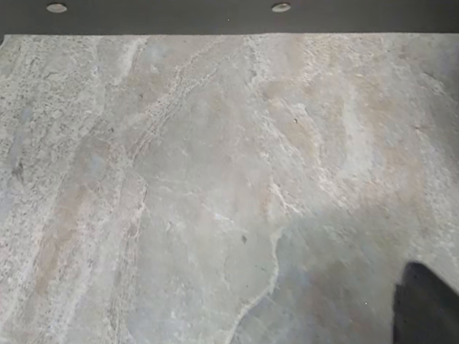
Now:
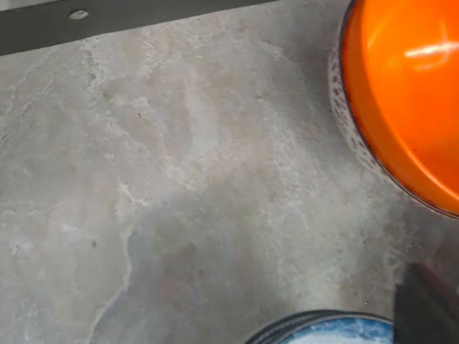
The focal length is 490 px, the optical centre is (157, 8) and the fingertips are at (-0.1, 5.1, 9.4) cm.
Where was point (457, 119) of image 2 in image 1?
out of view
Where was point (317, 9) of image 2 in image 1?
out of view
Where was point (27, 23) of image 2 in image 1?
[231, 7]
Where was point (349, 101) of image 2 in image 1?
out of view
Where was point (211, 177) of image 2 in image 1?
[363, 198]
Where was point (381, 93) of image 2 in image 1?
out of view
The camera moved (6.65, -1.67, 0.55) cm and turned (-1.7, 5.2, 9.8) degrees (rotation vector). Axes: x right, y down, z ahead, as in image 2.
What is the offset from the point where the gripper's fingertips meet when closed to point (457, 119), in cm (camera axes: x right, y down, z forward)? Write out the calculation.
Same point in image 1: out of view, so can't triangulate
Depth by eye ≈ 25.1 cm
Right of the camera ≈ 15.4 cm
Down from the camera ≈ 5.3 cm
From the fingertips = (right, down, depth) - fingertips = (15.4, 5.3, 25.1) - (-0.1, 5.1, 9.4) = (15.5, 0.2, 15.7) cm
Between the fingers? no
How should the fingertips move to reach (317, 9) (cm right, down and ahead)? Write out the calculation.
Same point in image 1: out of view, so can't triangulate
Depth by eye ≈ 29.5 cm
Right of the camera = (x - centre x) × depth / focal length = (317 - 157) × 29.5 / 490 = 9.6 cm
Down from the camera = (y - centre y) × depth / focal length = (9 - 8) × 29.5 / 490 = 0.1 cm
From the fingertips = (right, down, depth) - fingertips = (9.6, 0.1, 29.5) - (-0.1, 5.1, 9.4) = (9.7, -5.0, 20.1) cm
Between the fingers? no
